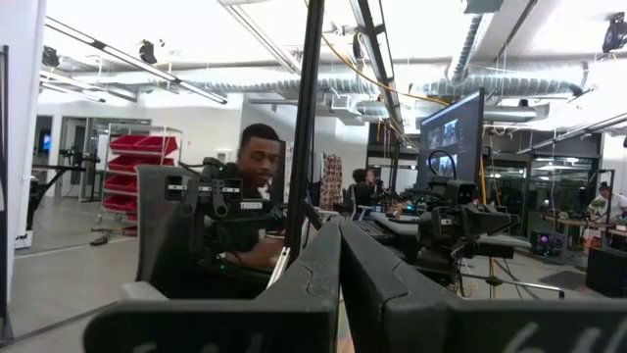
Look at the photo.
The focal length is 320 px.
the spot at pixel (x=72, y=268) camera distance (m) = 2.71
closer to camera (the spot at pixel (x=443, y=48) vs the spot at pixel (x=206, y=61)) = spot at pixel (x=443, y=48)
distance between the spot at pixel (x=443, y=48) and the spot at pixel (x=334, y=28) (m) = 1.29
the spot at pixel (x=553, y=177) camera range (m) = 4.82
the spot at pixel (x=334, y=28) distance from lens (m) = 3.39
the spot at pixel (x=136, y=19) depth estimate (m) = 3.64
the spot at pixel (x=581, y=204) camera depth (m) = 4.75
